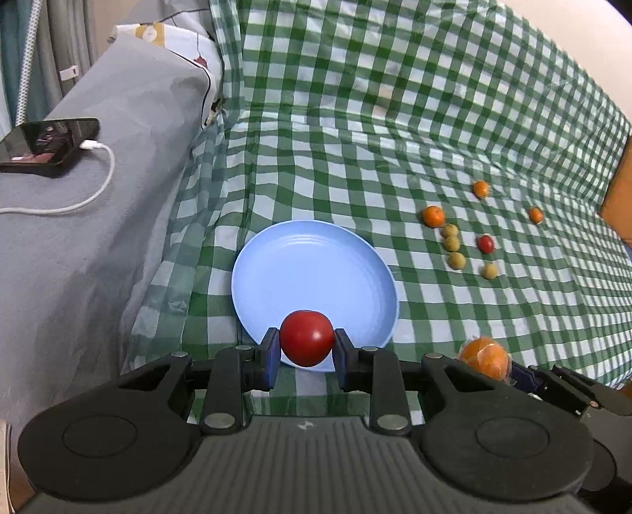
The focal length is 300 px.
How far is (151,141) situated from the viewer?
0.292 metres

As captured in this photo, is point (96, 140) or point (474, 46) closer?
point (96, 140)

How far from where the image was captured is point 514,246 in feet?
1.630

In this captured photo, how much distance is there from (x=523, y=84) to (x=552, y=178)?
0.349 meters

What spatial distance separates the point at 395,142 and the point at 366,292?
0.374 metres

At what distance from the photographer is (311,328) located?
0.456 ft

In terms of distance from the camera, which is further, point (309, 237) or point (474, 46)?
point (474, 46)

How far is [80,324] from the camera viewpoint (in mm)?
183

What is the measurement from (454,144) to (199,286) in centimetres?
68.2

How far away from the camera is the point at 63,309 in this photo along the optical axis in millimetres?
167

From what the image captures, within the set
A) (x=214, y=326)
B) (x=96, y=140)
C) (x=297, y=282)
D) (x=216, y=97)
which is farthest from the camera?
(x=216, y=97)

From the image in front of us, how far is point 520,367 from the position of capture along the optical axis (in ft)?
0.540

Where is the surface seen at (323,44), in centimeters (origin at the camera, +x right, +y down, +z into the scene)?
(3.2, -44.8, 47.8)

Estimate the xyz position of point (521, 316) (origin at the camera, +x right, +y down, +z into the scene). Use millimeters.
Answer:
(364, 89, 400)

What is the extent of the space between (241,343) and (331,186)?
29.6 cm

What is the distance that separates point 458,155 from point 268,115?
446 mm

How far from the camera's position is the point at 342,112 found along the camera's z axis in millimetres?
598

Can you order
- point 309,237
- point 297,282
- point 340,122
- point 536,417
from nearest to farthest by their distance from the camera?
1. point 536,417
2. point 297,282
3. point 309,237
4. point 340,122

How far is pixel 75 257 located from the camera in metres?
0.185

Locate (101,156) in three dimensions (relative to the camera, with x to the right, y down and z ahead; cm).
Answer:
(-19.6, -10.2, 21.5)

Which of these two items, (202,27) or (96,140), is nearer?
(96,140)

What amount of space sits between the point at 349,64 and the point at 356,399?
61.2 cm

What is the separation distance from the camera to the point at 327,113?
58.9cm
